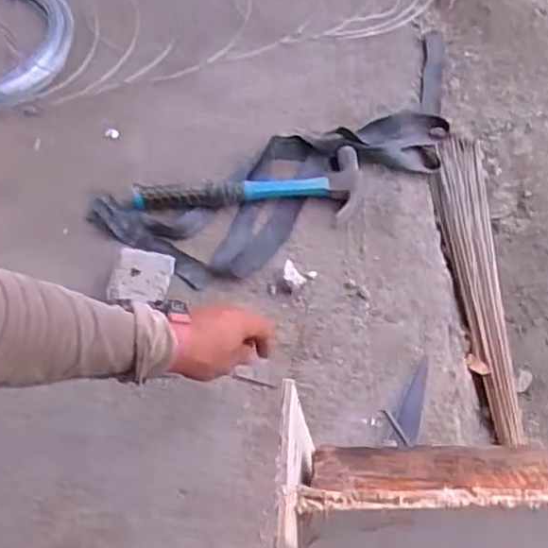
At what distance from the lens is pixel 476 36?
1.02 metres

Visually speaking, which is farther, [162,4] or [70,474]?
[162,4]

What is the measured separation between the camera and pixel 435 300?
854 millimetres

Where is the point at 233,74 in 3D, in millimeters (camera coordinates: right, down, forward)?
(-58, -288, 996)

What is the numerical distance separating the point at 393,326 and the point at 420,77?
0.38 m

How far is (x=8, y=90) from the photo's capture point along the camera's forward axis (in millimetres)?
930

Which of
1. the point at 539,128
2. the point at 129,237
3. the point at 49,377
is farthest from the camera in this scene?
the point at 539,128

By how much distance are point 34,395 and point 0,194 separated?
0.28m

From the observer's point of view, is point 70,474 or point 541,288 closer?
point 70,474

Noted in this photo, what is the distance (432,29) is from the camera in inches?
40.35

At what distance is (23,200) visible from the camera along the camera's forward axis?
87.8 centimetres

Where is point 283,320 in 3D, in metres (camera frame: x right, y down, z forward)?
(0.012, 0.055, 0.814)

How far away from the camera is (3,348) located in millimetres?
519

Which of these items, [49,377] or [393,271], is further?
[393,271]

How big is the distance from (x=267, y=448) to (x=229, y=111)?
43.7 centimetres

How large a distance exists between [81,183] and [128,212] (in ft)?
0.27

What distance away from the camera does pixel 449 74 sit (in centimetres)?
100.9

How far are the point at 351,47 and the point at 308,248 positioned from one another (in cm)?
30.2

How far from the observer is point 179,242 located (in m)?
0.85

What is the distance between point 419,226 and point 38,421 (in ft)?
1.68

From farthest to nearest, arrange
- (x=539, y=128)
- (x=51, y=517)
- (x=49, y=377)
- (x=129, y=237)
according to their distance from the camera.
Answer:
(x=539, y=128) > (x=129, y=237) > (x=51, y=517) > (x=49, y=377)

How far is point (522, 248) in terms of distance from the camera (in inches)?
36.51

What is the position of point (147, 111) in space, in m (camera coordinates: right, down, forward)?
(-0.173, -0.222, 0.949)
